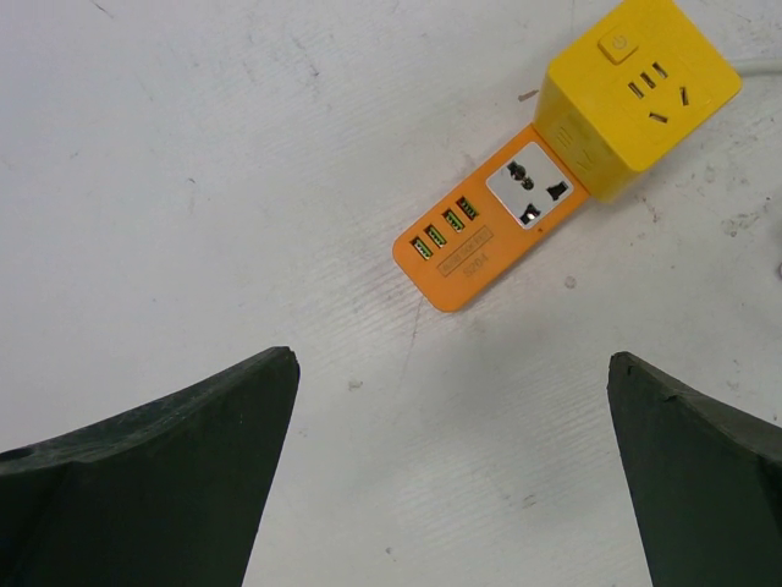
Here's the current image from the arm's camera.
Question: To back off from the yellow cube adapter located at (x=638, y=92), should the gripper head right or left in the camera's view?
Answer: left

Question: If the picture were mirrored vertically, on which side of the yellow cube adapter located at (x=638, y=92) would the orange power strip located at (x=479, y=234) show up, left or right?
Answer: left

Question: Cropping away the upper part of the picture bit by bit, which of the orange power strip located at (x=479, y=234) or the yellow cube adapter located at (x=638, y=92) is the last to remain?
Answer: the orange power strip

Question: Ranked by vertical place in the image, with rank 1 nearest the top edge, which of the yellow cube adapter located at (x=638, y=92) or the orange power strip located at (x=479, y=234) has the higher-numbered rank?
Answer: the orange power strip

